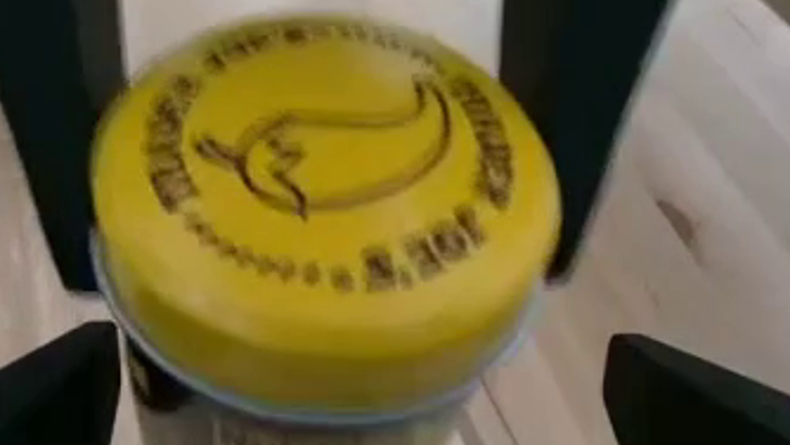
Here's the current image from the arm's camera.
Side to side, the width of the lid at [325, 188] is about 45 mm.
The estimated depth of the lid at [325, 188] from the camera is 73 mm.
